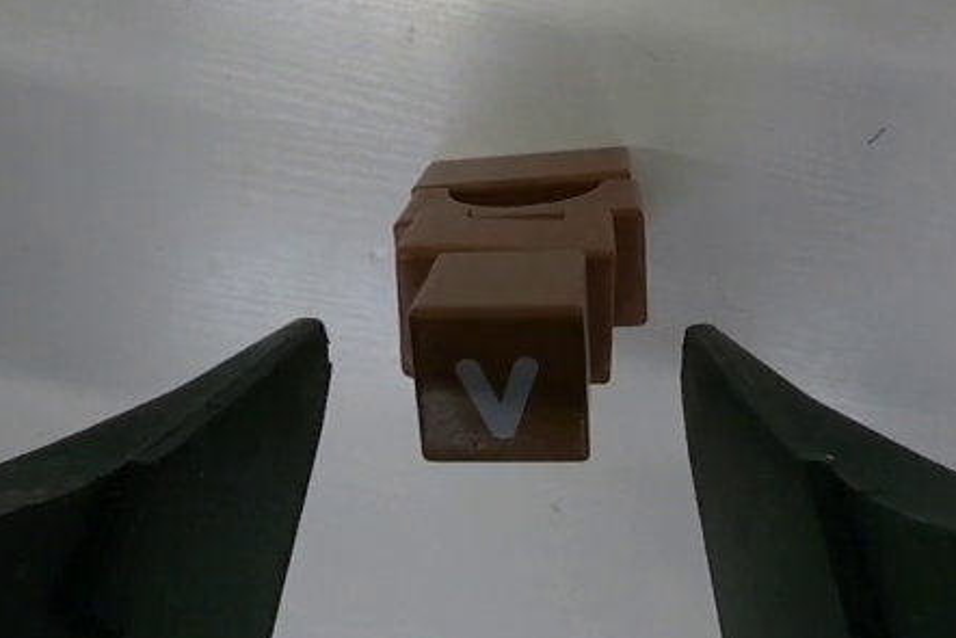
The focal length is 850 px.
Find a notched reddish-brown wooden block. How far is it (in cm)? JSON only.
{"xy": [498, 319], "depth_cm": 14.1}
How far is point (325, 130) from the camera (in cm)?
25.6
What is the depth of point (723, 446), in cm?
11.5
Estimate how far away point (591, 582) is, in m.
0.303
